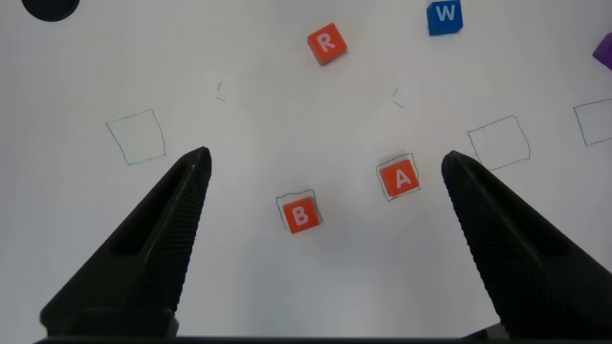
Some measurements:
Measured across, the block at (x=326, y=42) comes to 3.2 centimeters.
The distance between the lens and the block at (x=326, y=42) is 30.8 centimeters.
